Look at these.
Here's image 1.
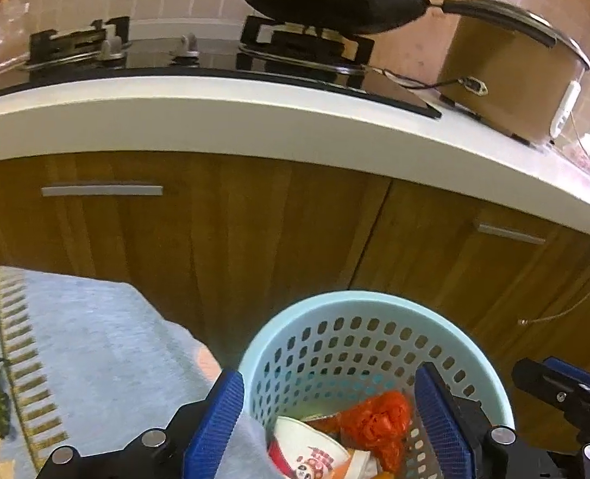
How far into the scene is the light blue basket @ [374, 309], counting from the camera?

About 34.8 cm

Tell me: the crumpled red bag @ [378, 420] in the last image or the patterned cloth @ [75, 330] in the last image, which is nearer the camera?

The patterned cloth

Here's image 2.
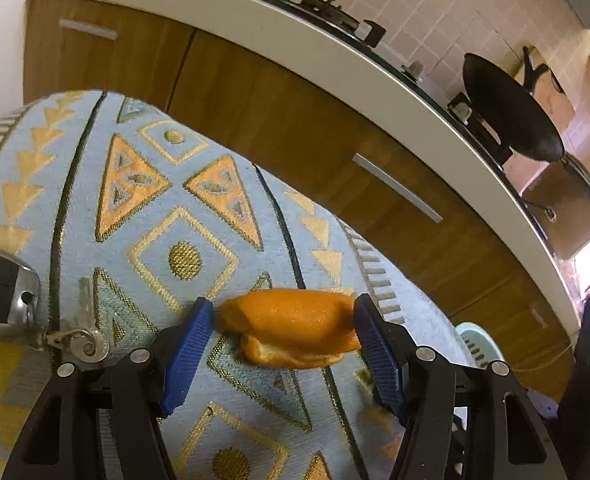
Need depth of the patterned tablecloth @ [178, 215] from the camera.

About 13.6 cm

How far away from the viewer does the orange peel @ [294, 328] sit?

About 10.7 cm

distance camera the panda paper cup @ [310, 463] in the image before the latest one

About 30.0 cm

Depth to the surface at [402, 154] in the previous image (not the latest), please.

About 29.5 cm

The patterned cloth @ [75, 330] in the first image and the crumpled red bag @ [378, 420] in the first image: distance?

About 33.2 cm

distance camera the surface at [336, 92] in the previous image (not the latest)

About 33.7 cm

